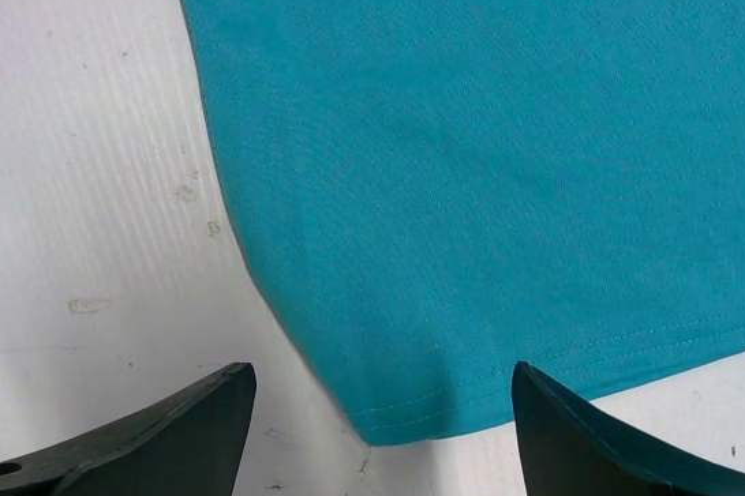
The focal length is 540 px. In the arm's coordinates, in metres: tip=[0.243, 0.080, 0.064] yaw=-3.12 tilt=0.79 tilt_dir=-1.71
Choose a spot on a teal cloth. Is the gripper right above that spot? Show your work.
Teal cloth: pixel (572, 180)
Where the gripper would land: (365, 348)
Offset right in the picture ≈ 0.080 m
Offset up in the picture ≈ 0.064 m
Picture right, in the arm's axes = (cos(yaw), sin(yaw)) = (cos(-3.12), sin(-3.12)) = (-1.000, -0.022)
Picture up, in the arm's axes = (-sin(yaw), cos(yaw)) = (0.022, -1.000)
Move = offset right × picture right + offset up × picture up = 0.080 × (-1.000, -0.022) + 0.064 × (0.022, -1.000) = (-0.079, -0.066) m
Target = tip + move = (0.243, 0.080) + (-0.079, -0.066) = (0.164, 0.014) m
Distance to move = √((-0.079)² + (-0.066)²) = 0.103 m
Lined up (within 0.02 m)? 0.103 ≥ 0.02, so no
